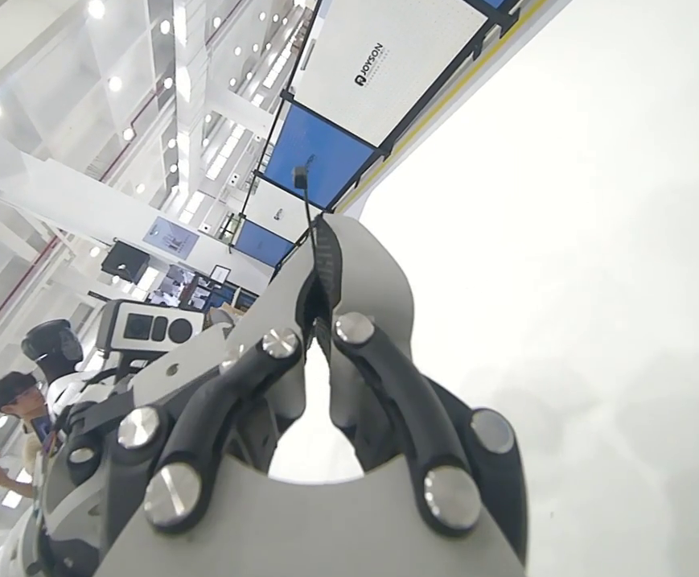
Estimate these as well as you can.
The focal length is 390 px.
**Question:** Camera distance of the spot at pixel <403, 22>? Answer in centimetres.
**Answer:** about 219.3 centimetres

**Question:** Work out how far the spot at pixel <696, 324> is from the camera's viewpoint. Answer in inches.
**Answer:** about 6.3 inches

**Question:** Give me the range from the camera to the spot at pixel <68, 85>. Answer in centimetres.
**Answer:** about 533.3 centimetres

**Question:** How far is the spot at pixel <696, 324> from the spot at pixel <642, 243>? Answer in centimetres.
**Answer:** about 5.1 centimetres

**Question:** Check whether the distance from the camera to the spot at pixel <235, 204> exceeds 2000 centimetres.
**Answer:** nope

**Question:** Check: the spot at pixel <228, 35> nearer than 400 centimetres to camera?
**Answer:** nope

